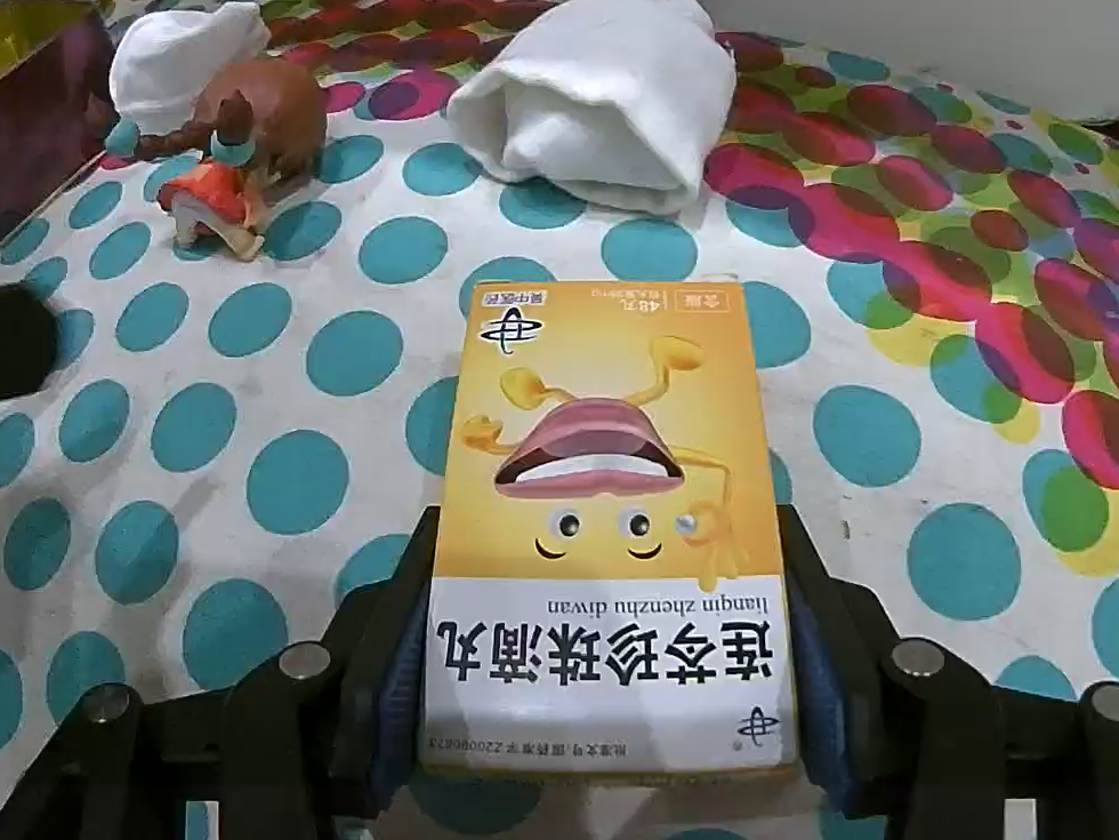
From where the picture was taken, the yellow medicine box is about 10 centimeters away.
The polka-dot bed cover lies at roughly 12 centimeters from the camera.
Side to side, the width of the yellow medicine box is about 5 centimeters.
